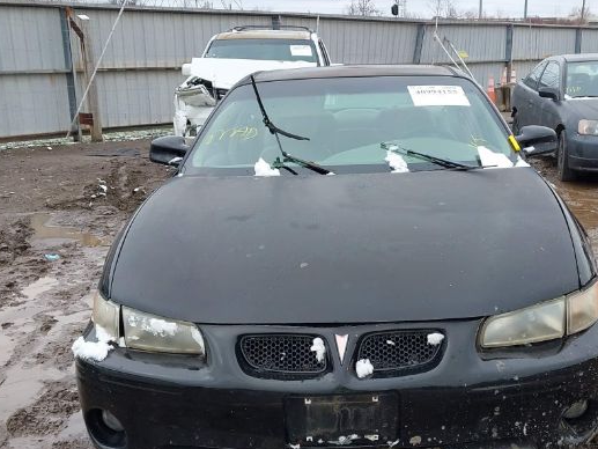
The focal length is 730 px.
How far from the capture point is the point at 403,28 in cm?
2103

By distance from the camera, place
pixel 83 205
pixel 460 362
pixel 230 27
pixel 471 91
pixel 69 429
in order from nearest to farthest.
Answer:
1. pixel 460 362
2. pixel 69 429
3. pixel 471 91
4. pixel 83 205
5. pixel 230 27

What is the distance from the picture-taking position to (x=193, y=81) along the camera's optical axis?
10.9 m

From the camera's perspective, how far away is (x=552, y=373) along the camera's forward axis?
2.31 m

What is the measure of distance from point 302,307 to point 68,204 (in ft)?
21.8

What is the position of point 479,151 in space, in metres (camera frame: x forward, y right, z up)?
(3.64, 0.91, 0.37)

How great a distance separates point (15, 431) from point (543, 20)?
6615cm

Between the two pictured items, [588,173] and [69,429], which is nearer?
[69,429]

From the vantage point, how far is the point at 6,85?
13736 millimetres

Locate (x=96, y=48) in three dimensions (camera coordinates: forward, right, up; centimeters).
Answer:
(1504, -395, 344)

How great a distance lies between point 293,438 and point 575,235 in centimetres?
136

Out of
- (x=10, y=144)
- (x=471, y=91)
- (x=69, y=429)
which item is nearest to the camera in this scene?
(x=69, y=429)

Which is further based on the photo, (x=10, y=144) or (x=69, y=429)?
(x=10, y=144)

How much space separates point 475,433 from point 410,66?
9.08 ft

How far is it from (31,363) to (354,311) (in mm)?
2549

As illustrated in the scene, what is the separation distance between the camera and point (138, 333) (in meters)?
2.51

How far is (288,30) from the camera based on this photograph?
13.2 meters

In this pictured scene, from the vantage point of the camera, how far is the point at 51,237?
7075 mm

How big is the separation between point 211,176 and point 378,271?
1.37 meters

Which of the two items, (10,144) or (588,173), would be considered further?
(10,144)

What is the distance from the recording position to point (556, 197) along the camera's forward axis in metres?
3.10

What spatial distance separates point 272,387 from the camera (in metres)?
2.27

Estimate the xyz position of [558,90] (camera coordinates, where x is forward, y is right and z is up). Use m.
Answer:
(9.38, 3.38, 1.74)
